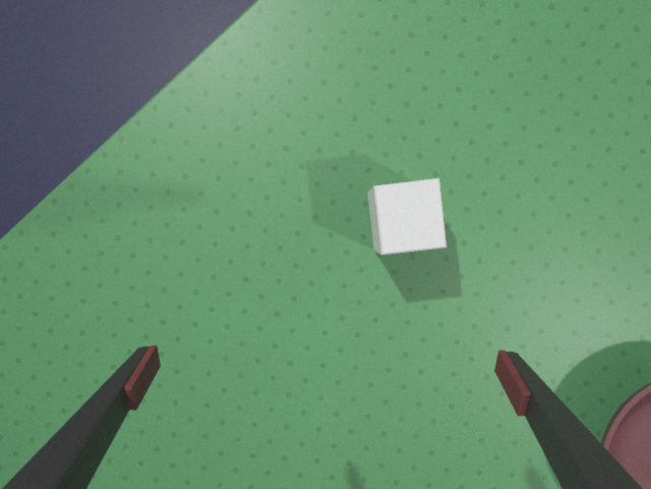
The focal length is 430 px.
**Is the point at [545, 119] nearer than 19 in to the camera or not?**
Yep

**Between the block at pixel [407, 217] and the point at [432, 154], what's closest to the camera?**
The block at pixel [407, 217]

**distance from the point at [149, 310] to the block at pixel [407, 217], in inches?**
6.4 in

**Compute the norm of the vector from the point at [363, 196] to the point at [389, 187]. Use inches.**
1.8 in

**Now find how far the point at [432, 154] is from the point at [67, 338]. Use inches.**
9.6 in

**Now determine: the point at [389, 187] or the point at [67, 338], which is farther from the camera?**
The point at [67, 338]

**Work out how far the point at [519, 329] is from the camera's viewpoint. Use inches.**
10.0 in

